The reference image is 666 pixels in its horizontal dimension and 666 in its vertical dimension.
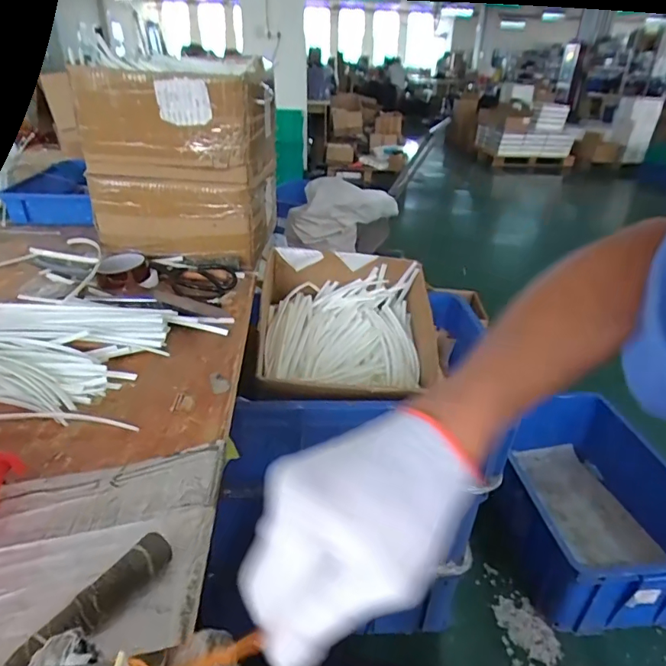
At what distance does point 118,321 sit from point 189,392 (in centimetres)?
20.2

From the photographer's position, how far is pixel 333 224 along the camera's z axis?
2.795m

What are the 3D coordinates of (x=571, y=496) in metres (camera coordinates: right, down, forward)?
(0.774, 0.529, 1.539)

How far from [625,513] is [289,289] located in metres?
1.300

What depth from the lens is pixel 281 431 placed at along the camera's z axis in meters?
0.778

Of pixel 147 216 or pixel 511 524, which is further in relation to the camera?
pixel 511 524

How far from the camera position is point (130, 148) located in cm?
98.1

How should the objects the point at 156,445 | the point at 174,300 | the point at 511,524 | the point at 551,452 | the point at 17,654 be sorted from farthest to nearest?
the point at 551,452, the point at 511,524, the point at 174,300, the point at 156,445, the point at 17,654

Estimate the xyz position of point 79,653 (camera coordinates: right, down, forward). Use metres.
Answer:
(-0.122, 0.154, 0.229)

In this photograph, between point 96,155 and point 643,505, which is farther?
point 643,505

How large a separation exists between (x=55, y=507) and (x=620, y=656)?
126.9 cm

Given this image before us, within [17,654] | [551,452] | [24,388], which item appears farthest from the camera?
[551,452]

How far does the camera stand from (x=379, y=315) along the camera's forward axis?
3.477 ft

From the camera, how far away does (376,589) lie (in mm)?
222

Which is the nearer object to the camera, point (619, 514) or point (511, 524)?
point (511, 524)

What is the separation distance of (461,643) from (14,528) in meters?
1.038

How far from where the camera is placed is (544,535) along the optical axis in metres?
1.133

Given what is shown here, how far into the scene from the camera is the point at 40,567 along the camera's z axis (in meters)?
0.400

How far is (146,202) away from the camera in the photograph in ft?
3.243

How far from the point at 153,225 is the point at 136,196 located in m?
0.065

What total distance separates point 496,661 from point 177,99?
137.3cm

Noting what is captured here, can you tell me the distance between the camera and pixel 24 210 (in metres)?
1.264

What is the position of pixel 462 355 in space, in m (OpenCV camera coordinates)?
(0.319, 0.055, 1.168)
